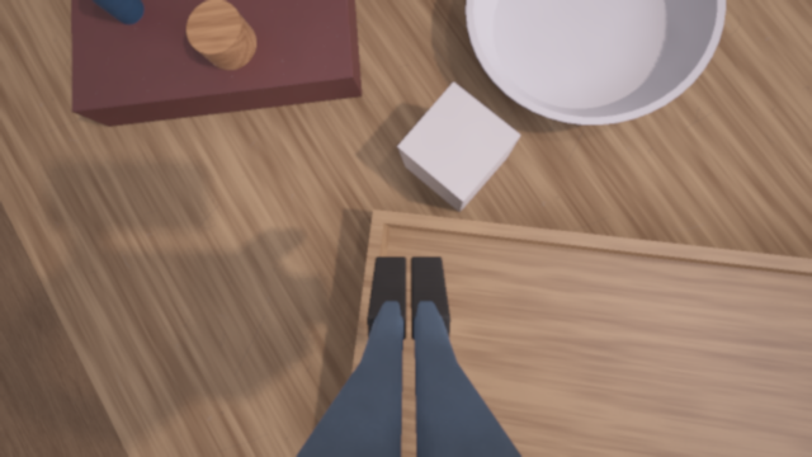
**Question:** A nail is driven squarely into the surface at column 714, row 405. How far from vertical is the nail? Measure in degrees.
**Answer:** 0

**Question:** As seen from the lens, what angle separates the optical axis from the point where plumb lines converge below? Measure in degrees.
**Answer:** 7

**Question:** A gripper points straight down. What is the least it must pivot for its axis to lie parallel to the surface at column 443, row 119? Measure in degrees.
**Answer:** 90

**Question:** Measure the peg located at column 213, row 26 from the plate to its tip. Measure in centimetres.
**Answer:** 1.5

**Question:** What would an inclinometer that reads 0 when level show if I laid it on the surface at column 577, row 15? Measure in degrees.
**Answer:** 0

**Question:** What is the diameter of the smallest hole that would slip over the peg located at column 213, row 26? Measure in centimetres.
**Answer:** 2.6

